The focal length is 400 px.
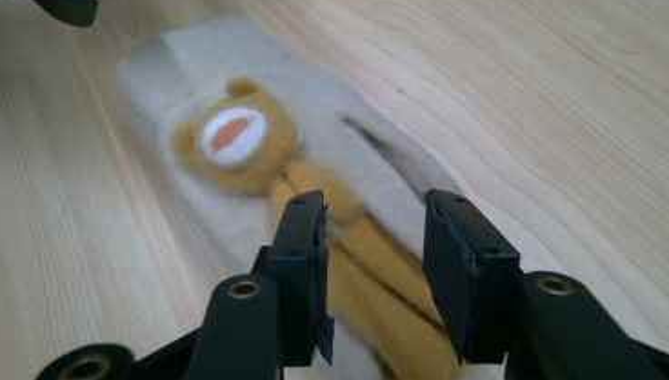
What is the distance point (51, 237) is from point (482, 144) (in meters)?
0.215

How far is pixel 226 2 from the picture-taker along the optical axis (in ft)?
0.840

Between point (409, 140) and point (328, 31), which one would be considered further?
point (328, 31)

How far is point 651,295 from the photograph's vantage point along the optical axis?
6.29 inches

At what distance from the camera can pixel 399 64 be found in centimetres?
22.3

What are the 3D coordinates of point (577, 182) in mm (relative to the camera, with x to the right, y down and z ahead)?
(115, -3, 184)

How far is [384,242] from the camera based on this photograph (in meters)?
0.144

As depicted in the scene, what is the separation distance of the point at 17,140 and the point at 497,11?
11.18 inches

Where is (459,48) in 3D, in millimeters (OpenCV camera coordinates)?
(71, -81, 225)

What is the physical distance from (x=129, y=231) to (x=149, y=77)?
7.3 centimetres

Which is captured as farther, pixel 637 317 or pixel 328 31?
pixel 328 31

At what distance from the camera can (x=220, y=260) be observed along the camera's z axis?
0.178 m

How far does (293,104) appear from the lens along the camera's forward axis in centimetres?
16.2

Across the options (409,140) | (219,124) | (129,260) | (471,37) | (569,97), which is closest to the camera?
(219,124)

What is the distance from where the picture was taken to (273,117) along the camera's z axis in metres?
0.146

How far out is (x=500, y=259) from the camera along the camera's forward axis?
0.233ft

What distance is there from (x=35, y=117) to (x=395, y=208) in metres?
0.212

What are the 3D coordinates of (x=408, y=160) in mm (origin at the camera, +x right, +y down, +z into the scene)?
(29, -12, 157)

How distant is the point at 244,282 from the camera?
0.230ft

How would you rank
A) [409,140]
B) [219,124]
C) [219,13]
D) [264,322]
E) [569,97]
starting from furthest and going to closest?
[219,13] > [569,97] > [409,140] > [219,124] > [264,322]

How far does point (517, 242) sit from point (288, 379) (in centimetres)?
11.3

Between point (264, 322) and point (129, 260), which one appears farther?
point (129, 260)

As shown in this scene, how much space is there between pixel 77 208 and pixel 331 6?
18.4 centimetres
